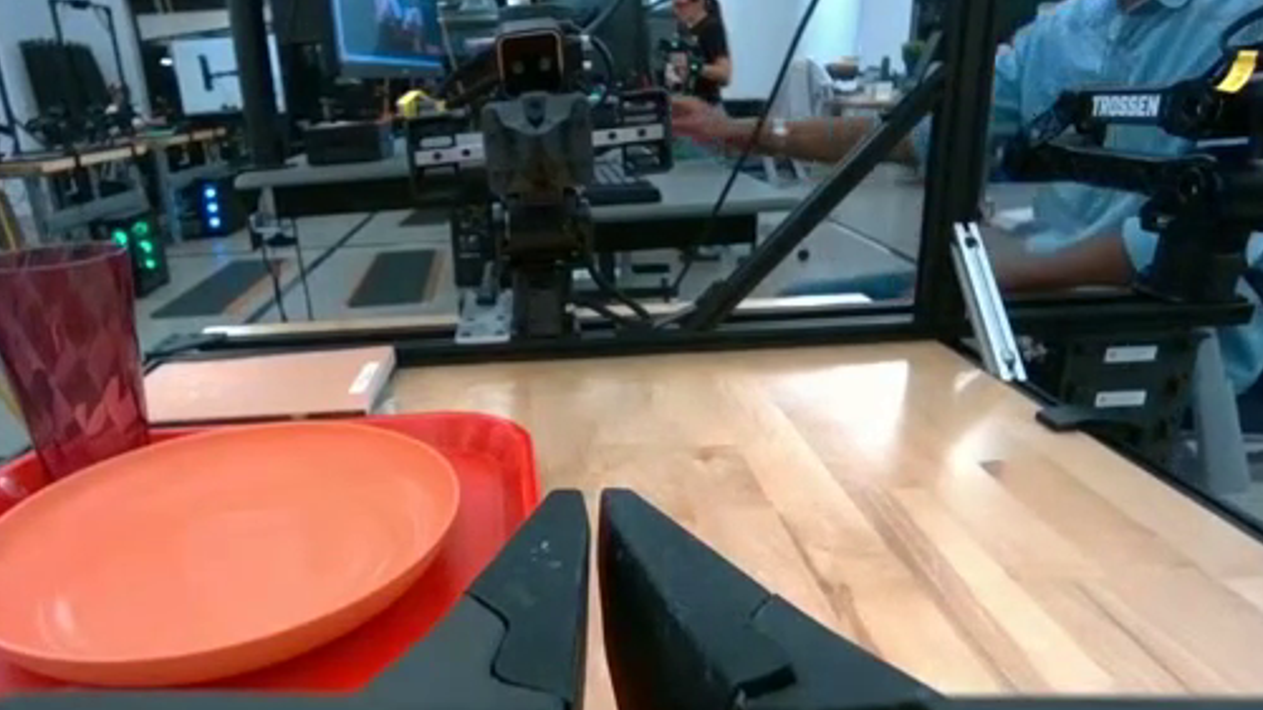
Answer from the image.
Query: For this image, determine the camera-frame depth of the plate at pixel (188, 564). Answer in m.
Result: 0.456
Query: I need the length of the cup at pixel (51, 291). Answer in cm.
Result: 13.5
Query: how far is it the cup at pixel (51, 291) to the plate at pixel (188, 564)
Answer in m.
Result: 0.175
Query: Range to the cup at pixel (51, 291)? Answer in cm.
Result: 46.5
